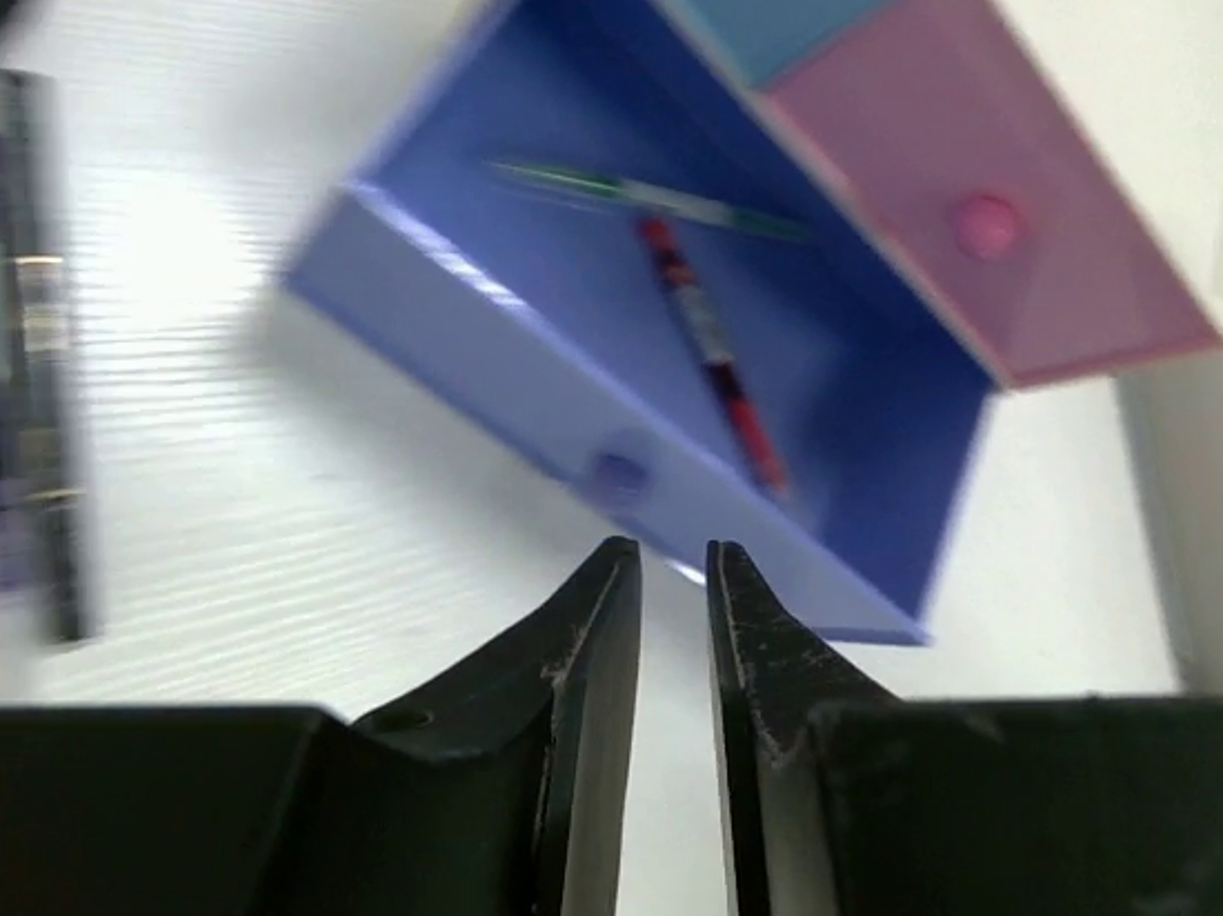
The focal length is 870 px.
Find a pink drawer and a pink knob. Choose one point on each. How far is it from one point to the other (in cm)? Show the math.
Pink drawer: pixel (926, 114), depth ≈ 24.9 cm
Pink knob: pixel (990, 225), depth ≈ 26.5 cm
Offset across the image ≈ 3.6 cm
Depth offset = 26.5 - 24.9 = 1.6 cm
Distance = √(offset across the image² + depth offset²) = √(3.6² + 1.6²) = 3.9 cm
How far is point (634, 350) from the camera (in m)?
0.32
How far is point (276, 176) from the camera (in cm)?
25.5
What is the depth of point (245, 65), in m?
0.26
